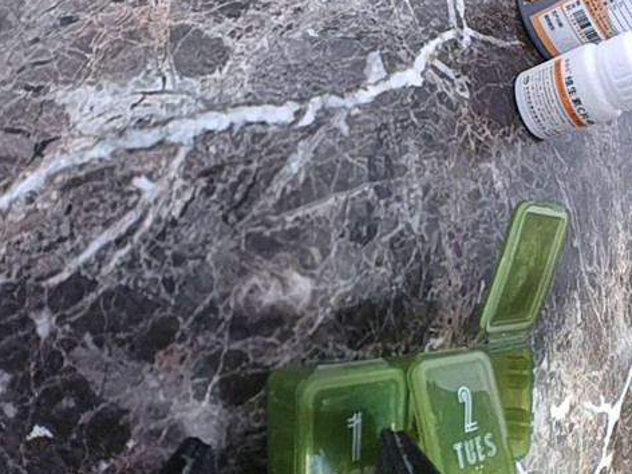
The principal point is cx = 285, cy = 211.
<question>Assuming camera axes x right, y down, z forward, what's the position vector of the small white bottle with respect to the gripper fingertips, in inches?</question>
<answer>[4.4, -4.0, 2.2]</answer>
